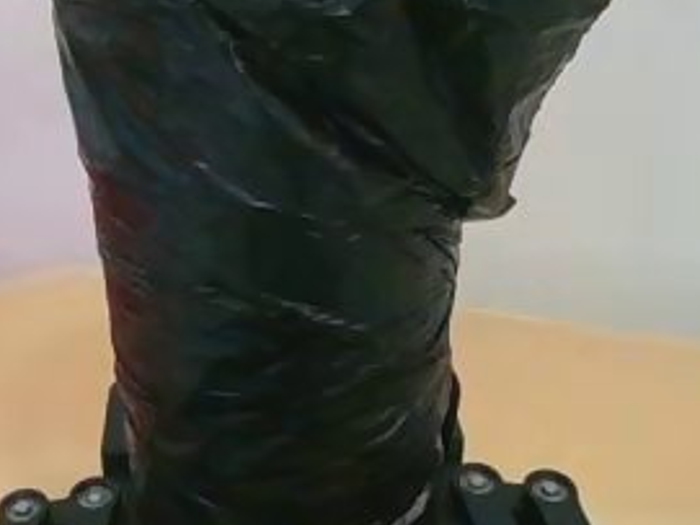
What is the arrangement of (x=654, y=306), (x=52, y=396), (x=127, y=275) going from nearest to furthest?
(x=127, y=275) < (x=52, y=396) < (x=654, y=306)

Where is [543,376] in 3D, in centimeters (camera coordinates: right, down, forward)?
(6.4, 3.8, 35.3)

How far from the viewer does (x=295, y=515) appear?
12.5 cm

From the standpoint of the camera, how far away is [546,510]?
5.84 inches

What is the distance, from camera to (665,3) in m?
0.345

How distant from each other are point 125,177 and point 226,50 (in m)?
0.020

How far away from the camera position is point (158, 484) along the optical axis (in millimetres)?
129

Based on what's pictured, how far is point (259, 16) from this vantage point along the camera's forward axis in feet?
0.286

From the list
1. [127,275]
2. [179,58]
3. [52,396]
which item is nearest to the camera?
[179,58]

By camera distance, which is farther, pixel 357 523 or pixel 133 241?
pixel 357 523

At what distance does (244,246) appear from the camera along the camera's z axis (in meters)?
0.102

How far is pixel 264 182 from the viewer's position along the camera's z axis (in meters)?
0.098

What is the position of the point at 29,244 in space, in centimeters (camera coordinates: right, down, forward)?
(-13.7, -0.8, 42.5)

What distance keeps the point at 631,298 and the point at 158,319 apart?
0.323 meters

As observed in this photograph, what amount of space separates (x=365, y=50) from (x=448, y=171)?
0.057ft

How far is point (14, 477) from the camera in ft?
1.146

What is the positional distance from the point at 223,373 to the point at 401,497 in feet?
0.109

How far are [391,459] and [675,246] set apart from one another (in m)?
0.291

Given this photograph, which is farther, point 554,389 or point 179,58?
point 554,389

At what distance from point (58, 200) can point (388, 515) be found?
12.25 inches

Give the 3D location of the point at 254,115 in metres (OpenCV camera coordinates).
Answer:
(-0.009, -0.014, 0.093)

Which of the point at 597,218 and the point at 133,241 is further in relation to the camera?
the point at 597,218

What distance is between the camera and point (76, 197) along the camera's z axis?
0.410 metres
